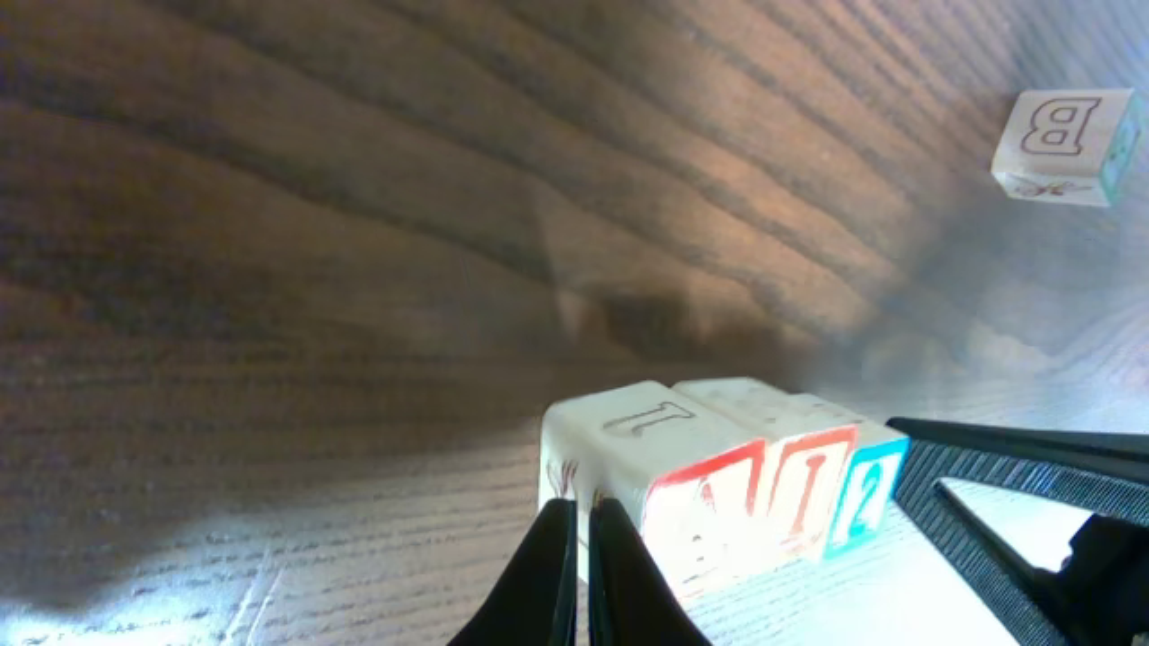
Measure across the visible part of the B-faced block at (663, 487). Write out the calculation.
Actual size ≈ 4.0 cm
Edge pixels: (541, 468), (754, 501)
Size in the image = sqrt((754 - 541)^2 + (501 - 468)^2) = 216 px
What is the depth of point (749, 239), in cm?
13.4
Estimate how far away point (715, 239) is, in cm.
12.8
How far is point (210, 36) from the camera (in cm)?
6.6
